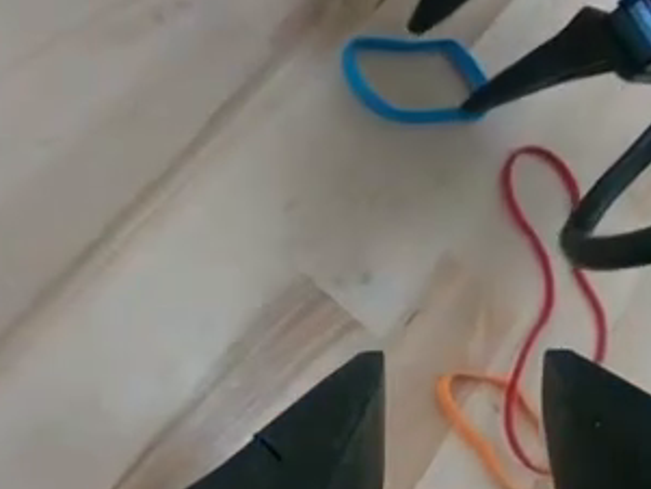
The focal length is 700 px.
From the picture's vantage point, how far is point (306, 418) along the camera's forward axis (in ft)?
0.261

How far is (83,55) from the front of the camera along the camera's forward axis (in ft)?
0.842

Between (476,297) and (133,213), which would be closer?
(133,213)

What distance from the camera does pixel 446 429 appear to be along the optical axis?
0.267m

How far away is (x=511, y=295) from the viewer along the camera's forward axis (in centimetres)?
29.2

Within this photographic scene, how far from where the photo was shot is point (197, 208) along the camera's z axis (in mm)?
257

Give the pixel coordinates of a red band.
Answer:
(546,269)

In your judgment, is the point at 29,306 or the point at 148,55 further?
the point at 148,55

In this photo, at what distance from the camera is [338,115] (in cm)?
28.6

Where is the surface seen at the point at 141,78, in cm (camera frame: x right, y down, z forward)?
(-6.5, -6.0, 26.2)

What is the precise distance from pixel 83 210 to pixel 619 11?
0.192m

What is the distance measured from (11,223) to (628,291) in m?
0.256

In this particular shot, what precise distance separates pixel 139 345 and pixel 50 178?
6.2 cm

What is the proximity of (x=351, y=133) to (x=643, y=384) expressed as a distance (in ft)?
0.570

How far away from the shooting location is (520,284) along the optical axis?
29.6 centimetres

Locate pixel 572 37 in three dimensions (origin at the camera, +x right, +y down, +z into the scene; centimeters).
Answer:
(9.0, -7.5, 24.7)

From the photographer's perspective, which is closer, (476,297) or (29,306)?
(29,306)

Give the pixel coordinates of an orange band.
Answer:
[466, 427]

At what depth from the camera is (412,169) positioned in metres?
0.291
